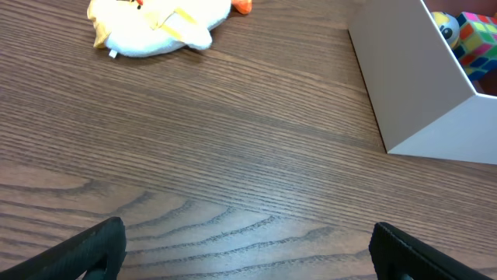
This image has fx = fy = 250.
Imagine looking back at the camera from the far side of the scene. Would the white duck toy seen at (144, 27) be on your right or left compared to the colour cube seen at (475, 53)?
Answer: right
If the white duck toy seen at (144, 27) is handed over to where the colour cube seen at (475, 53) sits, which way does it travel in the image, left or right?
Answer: right
